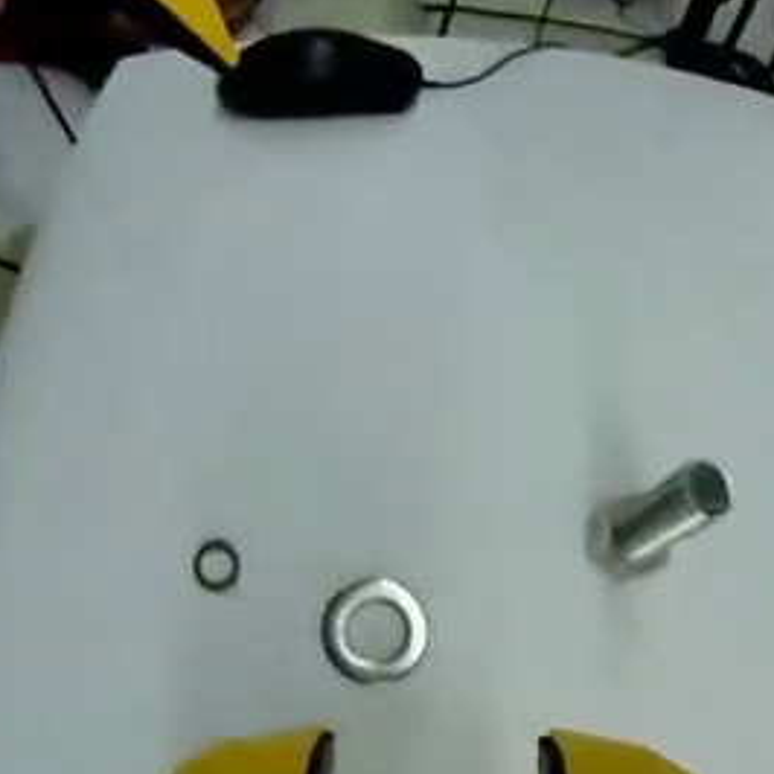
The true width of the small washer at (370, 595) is 3.5 centimetres.
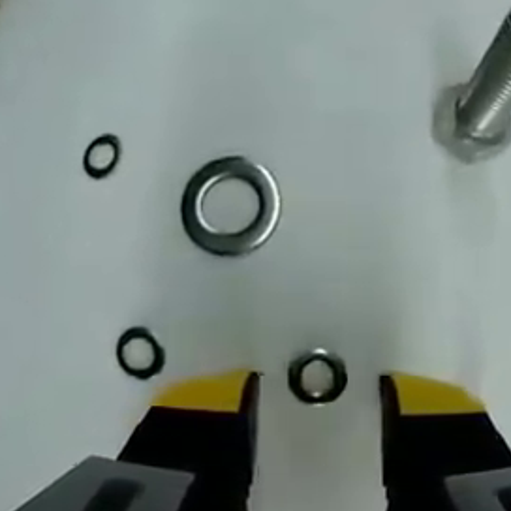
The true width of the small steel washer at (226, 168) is 3.6 centimetres.
